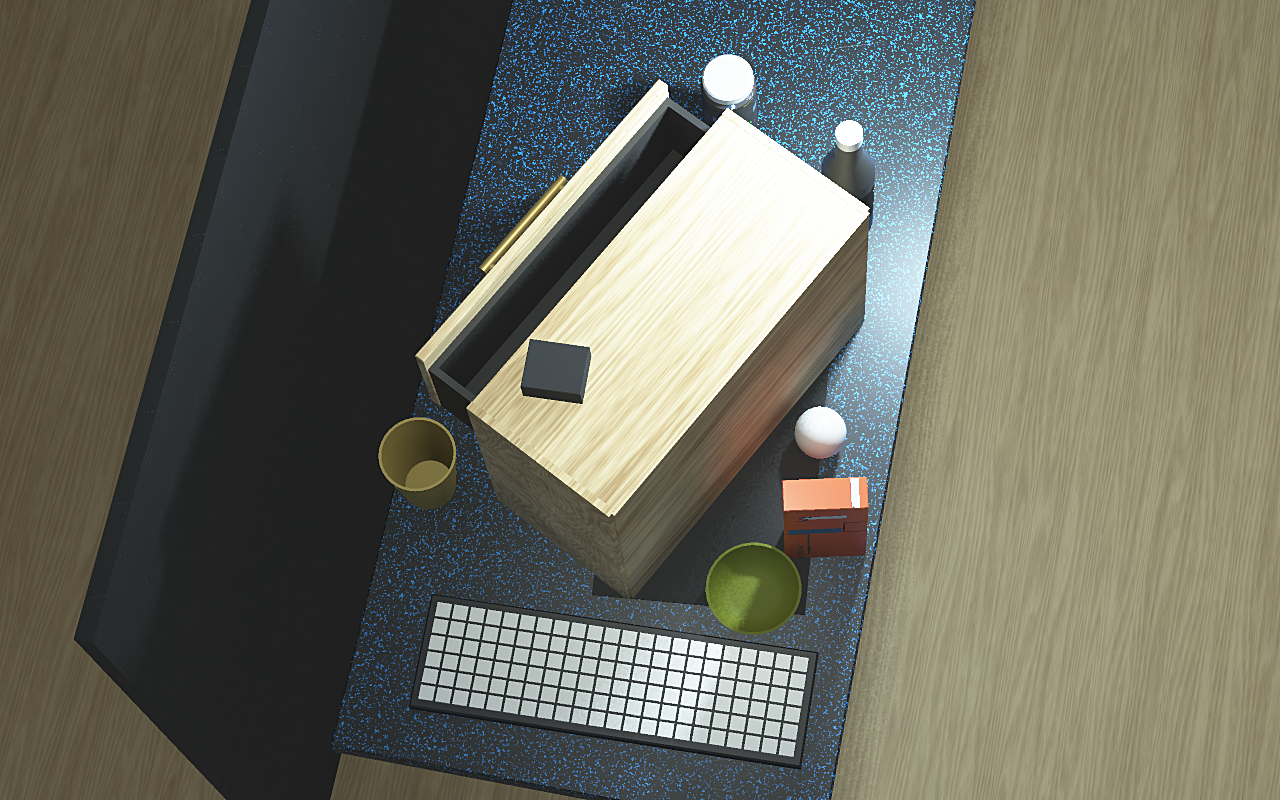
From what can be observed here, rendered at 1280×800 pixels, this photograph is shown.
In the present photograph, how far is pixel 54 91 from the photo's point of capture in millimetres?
4394

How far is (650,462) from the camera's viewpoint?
282.2cm

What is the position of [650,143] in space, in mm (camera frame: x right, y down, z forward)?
(11, -279, 3026)

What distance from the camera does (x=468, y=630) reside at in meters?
3.072

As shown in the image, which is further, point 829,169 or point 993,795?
point 993,795

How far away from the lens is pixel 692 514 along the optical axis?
307.8cm

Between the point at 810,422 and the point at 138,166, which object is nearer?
the point at 810,422

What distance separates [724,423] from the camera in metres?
2.944

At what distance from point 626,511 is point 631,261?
266 mm

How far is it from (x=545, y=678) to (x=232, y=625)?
0.437 m

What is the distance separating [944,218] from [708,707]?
140.5 centimetres

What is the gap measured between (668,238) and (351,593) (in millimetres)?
1157

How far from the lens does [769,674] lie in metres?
3.035

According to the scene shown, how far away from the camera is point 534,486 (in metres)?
2.937

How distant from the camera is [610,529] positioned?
9.344ft

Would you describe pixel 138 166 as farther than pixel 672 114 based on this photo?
Yes

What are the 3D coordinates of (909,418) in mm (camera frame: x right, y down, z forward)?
(399, 27, 4124)
